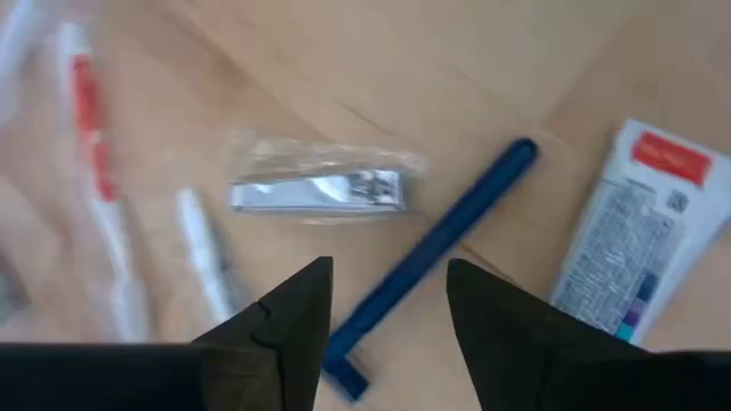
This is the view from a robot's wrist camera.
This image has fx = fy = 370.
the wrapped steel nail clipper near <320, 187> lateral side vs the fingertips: left
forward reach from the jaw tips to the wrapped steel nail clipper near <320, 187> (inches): 1.6
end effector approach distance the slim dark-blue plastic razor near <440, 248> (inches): 0.7
